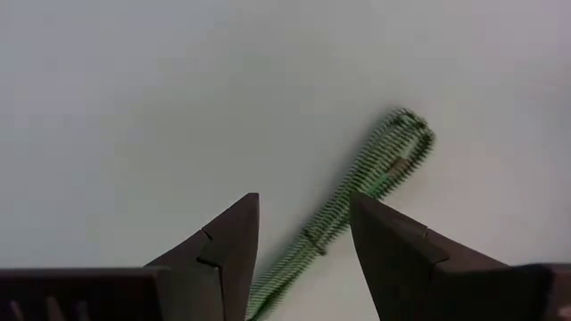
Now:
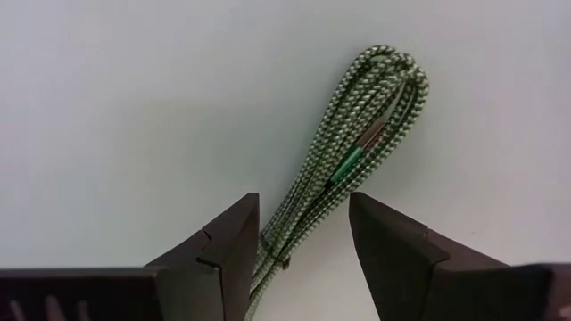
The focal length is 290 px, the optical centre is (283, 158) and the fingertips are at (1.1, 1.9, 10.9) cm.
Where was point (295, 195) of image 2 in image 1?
[337, 202]
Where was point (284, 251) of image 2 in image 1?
[325, 242]
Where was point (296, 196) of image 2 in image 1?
[338, 202]
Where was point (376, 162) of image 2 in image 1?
[397, 184]
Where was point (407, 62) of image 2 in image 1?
[423, 123]
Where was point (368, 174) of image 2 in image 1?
[392, 191]
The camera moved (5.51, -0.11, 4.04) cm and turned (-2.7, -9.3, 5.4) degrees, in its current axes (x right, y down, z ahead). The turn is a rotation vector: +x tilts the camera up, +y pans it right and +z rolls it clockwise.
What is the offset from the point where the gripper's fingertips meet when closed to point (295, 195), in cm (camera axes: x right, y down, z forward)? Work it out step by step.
Match in image 1: (337, 202)
Lens distortion: small
Corrected for the turn = (337, 202) rotated by (2.7, 9.3, -5.4) degrees = (391, 182)
Disparity in x = 391 - 295 = 96 px
Pixels from centre = 391 - 283 = 108 px
Depth = (focal length · move right - pixels from centre · move ahead) / disparity = (290 · 5.51 - 108 · 4.04) / 96 = (1597.9 - 436.32) / 96 = 1161.58 / 96 = 12.1 cm
Right of the camera = (x - centre x) · depth / focal length = (295 - 283) · 12.1 / 290 = 0.5 cm
Down from the camera = (y - centre y) · depth / focal length = (195 - 158) · 12.1 / 290 = 1.5 cm
Offset = (right, down, depth) - fingertips = (0.5, 1.5, 12.1) - (1.1, 1.9, 10.9) = (-0.6, -0.4, 1.2) cm
Is that point where the fingertips would close? maybe
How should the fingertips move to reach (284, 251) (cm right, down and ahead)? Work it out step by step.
Match in image 1: (325, 242)
Lens distortion: small
Corrected for the turn = (325, 242) rotated by (2.7, 9.3, -5.4) degrees = (381, 224)
Disparity in x = 381 - 284 = 97 px
Pixels from centre = 381 - 283 = 98 px
Depth = (focal length · move right - pixels from centre · move ahead) / disparity = (290 · 5.51 - 98 · 4.04) / 97 = (1597.9 - 395.92) / 97 = 1201.98 / 97 = 12.4 cm
Right of the camera = (x - centre x) · depth / focal length = (284 - 283) · 12.4 / 290 = 0.0 cm
Down from the camera = (y - centre y) · depth / focal length = (251 - 158) · 12.4 / 290 = 4.0 cm
Offset = (right, down, depth) - fingertips = (0.0, 4.0, 12.4) - (1.1, 1.9, 10.9) = (-1.1, 2.1, 1.5) cm
Is that point where the fingertips would close? no
